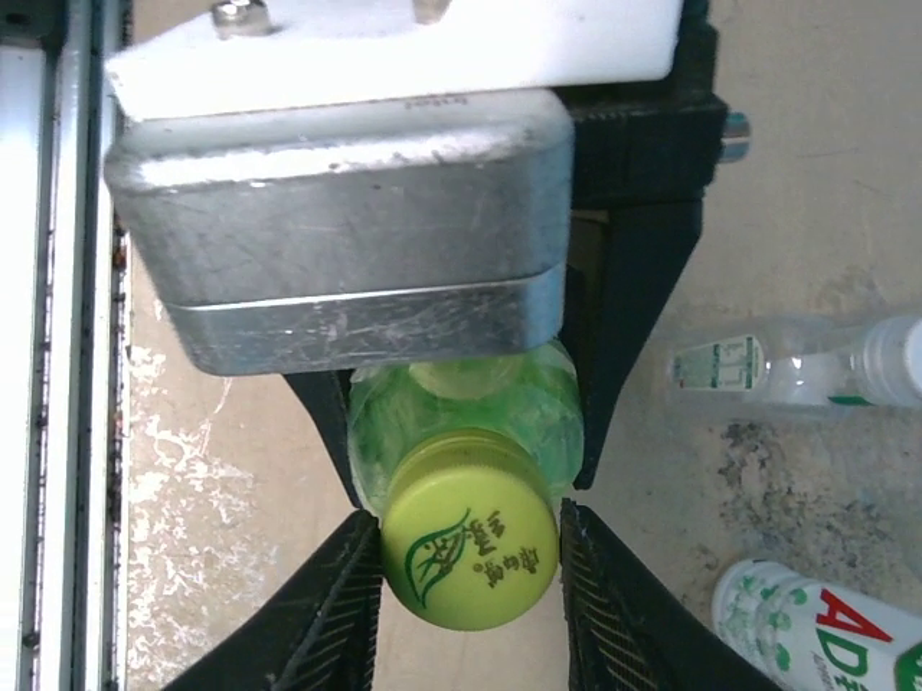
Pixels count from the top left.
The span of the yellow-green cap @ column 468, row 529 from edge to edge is 3 centimeters.
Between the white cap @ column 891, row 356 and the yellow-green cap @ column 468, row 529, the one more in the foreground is the yellow-green cap.
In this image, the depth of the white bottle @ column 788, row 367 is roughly 29 centimeters.
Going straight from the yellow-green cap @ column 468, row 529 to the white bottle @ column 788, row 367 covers 26 centimeters.
